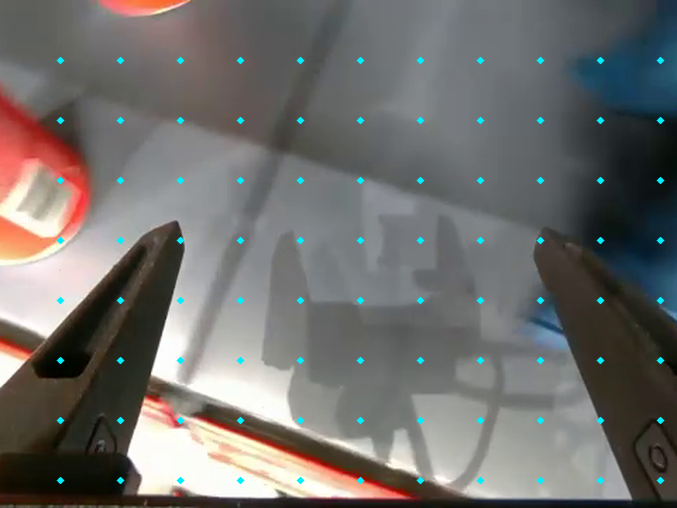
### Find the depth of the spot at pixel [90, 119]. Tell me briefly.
The distance between the lens and the spot at pixel [90, 119] is 25.6 centimeters.

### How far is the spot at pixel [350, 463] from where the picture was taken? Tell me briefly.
From the viewpoint of this photo, the spot at pixel [350, 463] is 19.8 centimeters away.

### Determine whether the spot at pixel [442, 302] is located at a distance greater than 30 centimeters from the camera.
no

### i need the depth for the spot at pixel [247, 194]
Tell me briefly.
The camera is separated from the spot at pixel [247, 194] by 23.9 centimeters.

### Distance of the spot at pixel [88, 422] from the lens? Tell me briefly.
The spot at pixel [88, 422] appears at a camera distance of 7.2 centimeters.

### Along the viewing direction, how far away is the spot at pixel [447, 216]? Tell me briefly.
Measured from the camera, the spot at pixel [447, 216] is 23.5 centimeters away.

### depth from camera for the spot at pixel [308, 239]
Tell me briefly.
In camera coordinates, the spot at pixel [308, 239] has a depth of 23.1 centimeters.

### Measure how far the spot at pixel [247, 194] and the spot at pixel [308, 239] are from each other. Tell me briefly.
From the spot at pixel [247, 194] to the spot at pixel [308, 239] it is 4.1 centimeters.

